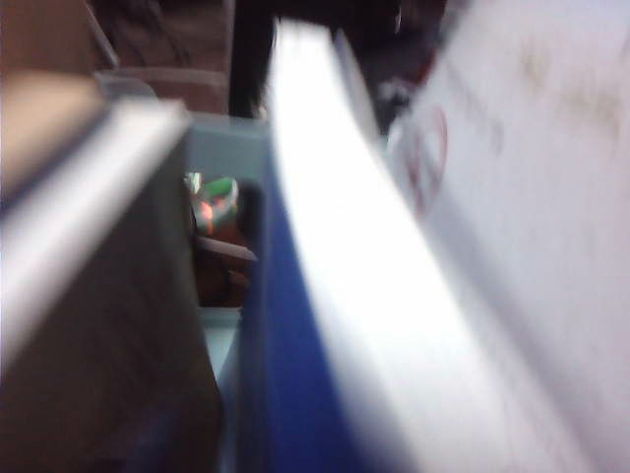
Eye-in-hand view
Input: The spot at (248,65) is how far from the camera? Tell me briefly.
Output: It's 15.1 inches away.
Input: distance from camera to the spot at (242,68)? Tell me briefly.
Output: 15.1 inches or so.
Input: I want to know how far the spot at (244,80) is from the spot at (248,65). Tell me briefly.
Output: Around 0.5 inches, point to point.
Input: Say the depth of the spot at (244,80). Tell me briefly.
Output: 15.3 inches.
